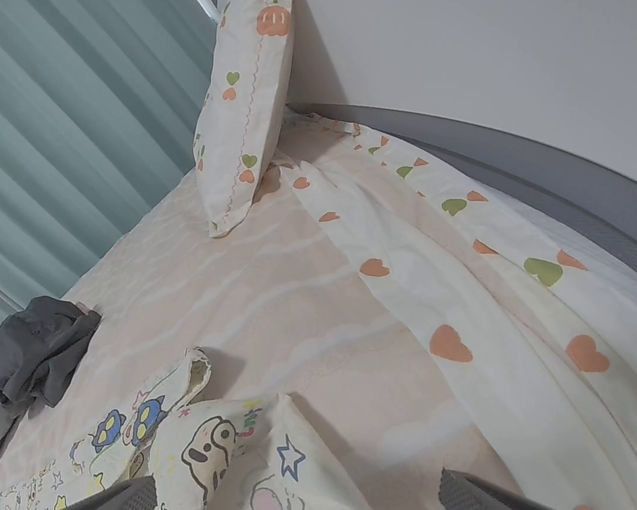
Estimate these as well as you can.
* **the spot at (557, 200) camera range (mm):** 206
* **closest between the spot at (178, 402) and the spot at (518, 196):** spot at (178, 402)
* **depth of the spot at (45, 282) (mm):** 1227
* **the spot at (347, 272) depth value (mm):** 245
